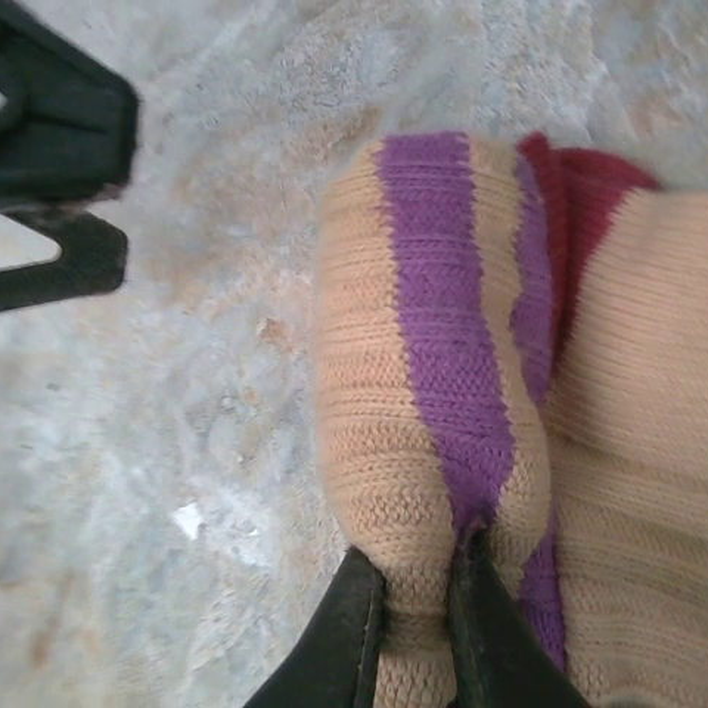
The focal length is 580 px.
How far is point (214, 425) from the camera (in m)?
0.161
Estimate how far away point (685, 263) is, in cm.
9.4
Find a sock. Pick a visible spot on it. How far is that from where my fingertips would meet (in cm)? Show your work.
Where the fingertips would meet: pixel (416, 565), depth ≈ 9.5 cm
Sock: pixel (435, 294), depth ≈ 8.6 cm
Forward = object depth - fingertip depth = 8.6 - 9.5 = -0.9 cm
Right of the fingertips ≈ 0.3 cm
Down from the fingertips ≈ -4.4 cm
Straight-line distance = √(forward² + right² + down²) = √((-0.9)² + 0.3² + (-4.4)²) = 4.5 cm
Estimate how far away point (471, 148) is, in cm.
9.2
